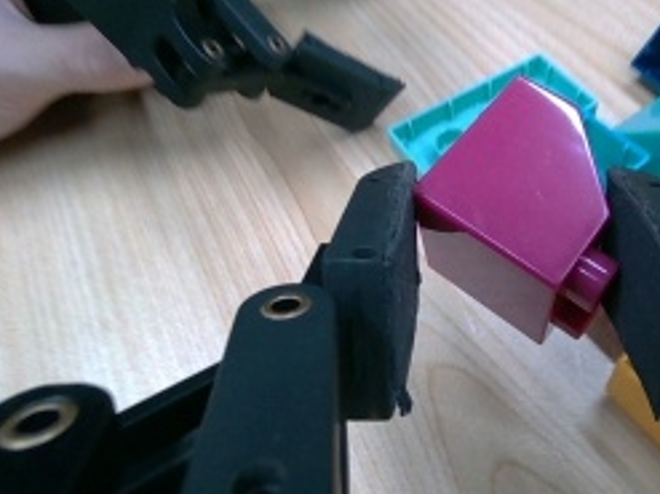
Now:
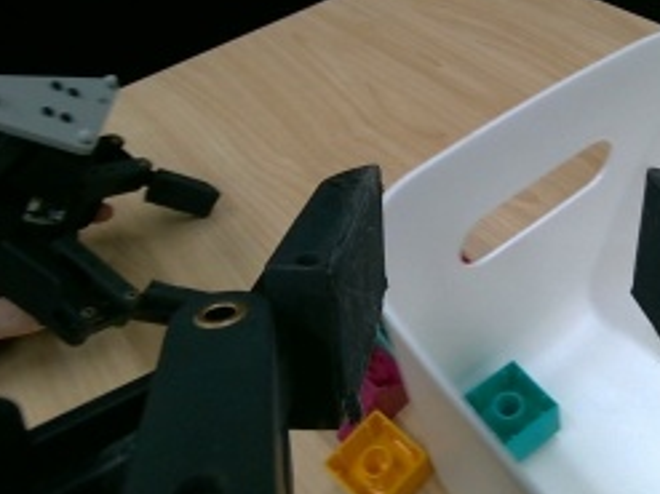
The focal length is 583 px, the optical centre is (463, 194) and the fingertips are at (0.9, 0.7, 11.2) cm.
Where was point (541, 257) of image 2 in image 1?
out of view
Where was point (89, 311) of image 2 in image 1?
[214, 47]
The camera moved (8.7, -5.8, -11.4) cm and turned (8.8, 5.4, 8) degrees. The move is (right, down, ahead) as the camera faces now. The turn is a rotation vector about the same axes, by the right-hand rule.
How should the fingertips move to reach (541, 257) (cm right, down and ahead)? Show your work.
In image 1: out of view, so can't triangulate
Estimated depth ≈ 25.6 cm
Right of the camera = (x − centre x) × depth ÷ focal length = (541 − 463) × 25.6 ÷ 583 = 3.4 cm
Down from the camera = (y − centre y) × depth ÷ focal length = (257 − 194) × 25.6 ÷ 583 = 2.8 cm
From the fingertips = (right, down, depth) − fingertips = (3.4, 2.8, 25.6) − (0.9, 0.7, 11.2) = (2.5, 2.1, 14.4) cm
Between the fingers? no
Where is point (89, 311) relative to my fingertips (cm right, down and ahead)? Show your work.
In image 1: (214, 47)
Lens distortion: small
Without the rotation = (214, 47) rotated by (-8.8, -5.4, -8) degrees = (140, 175)
Parallax in y = 175 − 311 = -136 px
Pixels from centre = 175 − 194 = -19 px
Depth = (focal length × move down − pixels from centre × move ahead) ÷ parallax = (583 × (-5.8) − (-19) × (-11.4)) ÷ (-136) = (-3381.4 − 216.6) ÷ (-136) = -3598 ÷ (-136) = 26.5 cm
Right of the camera ≈ -17.2 cm
Down from the camera ≈ 5.4 cm
From the fingertips = (right, down, depth) − fingertips = (-17.2, 5.4, 26.5) − (0.9, 0.7, 11.2) = (-18.1, 4.7, 15.3) cm
Between the fingers? no
